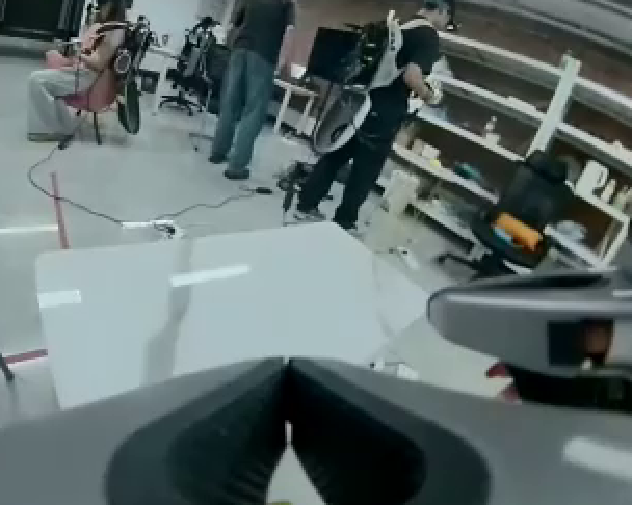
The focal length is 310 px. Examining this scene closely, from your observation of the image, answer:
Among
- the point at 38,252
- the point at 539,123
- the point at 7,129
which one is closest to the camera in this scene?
the point at 38,252

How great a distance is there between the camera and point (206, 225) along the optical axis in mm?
1667

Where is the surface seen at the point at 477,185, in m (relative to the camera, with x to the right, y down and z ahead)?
(1.522, -0.588, 2.764)

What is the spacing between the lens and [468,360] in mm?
1562

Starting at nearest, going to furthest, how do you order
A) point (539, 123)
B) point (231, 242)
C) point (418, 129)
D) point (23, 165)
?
point (231, 242) → point (23, 165) → point (539, 123) → point (418, 129)

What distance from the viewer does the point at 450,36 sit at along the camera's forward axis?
2.582 m

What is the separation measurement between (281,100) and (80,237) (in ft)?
14.118

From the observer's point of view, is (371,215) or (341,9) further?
(341,9)

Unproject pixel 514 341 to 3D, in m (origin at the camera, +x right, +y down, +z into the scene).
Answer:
(0.087, 0.041, 0.128)

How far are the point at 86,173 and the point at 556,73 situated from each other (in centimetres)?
367.0

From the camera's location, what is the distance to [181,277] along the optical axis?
2.194 ft

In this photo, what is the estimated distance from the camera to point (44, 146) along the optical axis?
159.2 centimetres

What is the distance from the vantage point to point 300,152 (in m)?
3.774

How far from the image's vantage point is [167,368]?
19.10 inches

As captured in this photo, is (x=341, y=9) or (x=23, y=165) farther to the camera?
(x=341, y=9)

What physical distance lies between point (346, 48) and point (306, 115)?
3.865 feet

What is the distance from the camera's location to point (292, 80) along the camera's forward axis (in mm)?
4313

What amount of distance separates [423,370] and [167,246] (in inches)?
47.26

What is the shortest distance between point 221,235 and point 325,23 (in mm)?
4845

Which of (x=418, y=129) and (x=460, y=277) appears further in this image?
(x=418, y=129)

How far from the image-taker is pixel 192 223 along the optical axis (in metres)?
1.622

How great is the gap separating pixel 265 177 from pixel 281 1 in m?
1.435

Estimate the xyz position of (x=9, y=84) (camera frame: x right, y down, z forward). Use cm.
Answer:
(-335.0, -173.9, 217.1)
